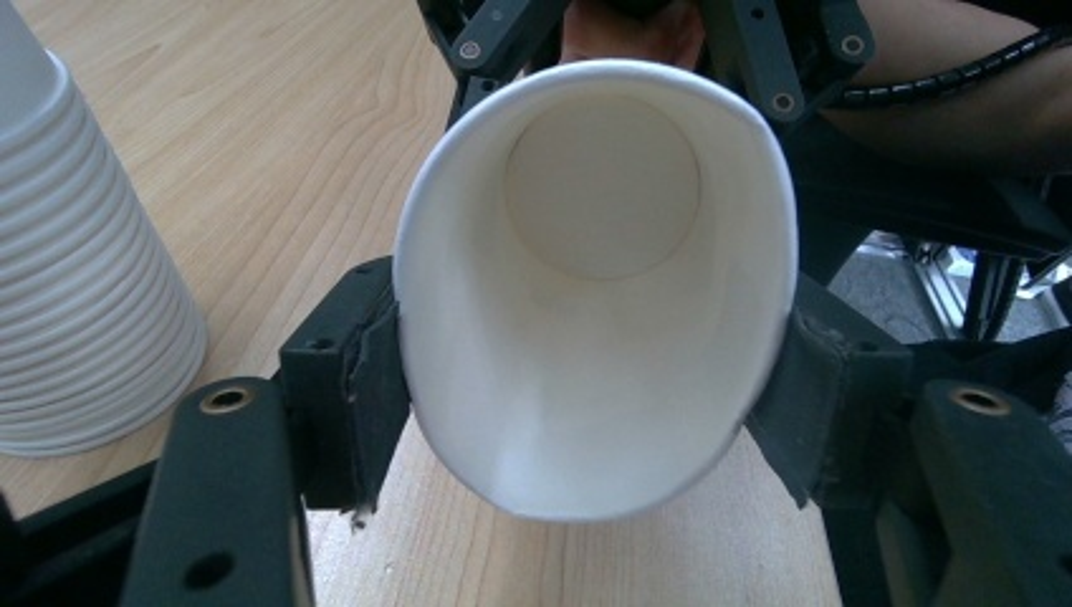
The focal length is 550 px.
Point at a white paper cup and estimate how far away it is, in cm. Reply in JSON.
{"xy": [597, 246], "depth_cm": 13.9}
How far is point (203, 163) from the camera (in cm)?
27.7
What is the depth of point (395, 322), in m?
0.091
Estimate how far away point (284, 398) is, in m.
0.074
